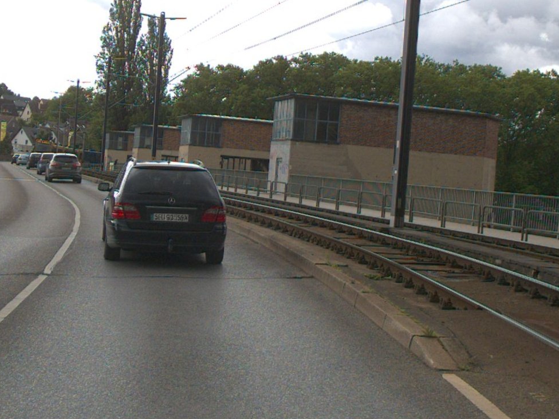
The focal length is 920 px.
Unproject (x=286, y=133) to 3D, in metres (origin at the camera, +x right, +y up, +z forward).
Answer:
(0.40, 4.20, 53.43)

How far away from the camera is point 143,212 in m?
12.3

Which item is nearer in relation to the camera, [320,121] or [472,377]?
[472,377]

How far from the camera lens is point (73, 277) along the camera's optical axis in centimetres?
1142

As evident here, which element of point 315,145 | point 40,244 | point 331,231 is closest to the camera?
point 40,244

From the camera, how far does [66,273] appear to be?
11.6 m

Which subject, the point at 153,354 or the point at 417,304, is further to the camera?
the point at 417,304

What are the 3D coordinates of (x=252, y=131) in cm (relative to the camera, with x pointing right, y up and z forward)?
(-230, 643, 7982)

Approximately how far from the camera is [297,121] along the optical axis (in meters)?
56.3

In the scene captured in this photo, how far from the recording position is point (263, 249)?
1580 centimetres

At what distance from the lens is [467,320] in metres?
8.86

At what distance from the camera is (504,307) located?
1002 centimetres

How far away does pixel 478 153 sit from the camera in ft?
183

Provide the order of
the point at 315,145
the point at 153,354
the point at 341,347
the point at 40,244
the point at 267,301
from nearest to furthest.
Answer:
the point at 153,354, the point at 341,347, the point at 267,301, the point at 40,244, the point at 315,145

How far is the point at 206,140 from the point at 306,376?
238ft

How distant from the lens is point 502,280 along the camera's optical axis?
43.3 feet

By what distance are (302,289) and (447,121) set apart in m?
45.3

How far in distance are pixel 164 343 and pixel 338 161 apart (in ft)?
151

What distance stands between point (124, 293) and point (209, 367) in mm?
3794

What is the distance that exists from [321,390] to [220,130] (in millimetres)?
73410

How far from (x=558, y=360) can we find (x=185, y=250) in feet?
20.6

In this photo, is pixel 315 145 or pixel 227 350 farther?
pixel 315 145

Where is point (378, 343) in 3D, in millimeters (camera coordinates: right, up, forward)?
(853, -1106, 8201)
